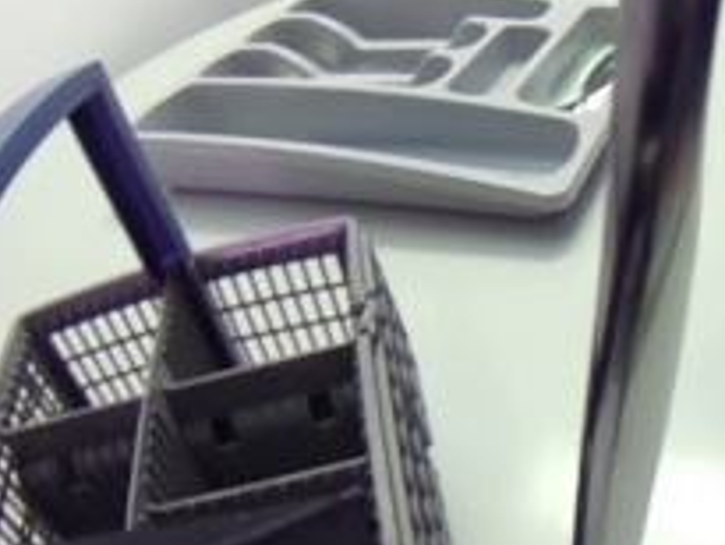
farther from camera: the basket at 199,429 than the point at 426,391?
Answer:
No.
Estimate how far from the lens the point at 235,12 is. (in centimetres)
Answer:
Approximately 112.7 cm.
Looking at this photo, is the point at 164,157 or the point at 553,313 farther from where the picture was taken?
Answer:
The point at 164,157.
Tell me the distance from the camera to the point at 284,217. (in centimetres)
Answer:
Approximately 54.8 cm.
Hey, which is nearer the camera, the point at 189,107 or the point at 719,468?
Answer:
The point at 719,468.
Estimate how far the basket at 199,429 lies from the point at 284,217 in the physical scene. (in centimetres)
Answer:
Approximately 29.1 cm.
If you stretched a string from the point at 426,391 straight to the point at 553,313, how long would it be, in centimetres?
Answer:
Approximately 7.9 cm.
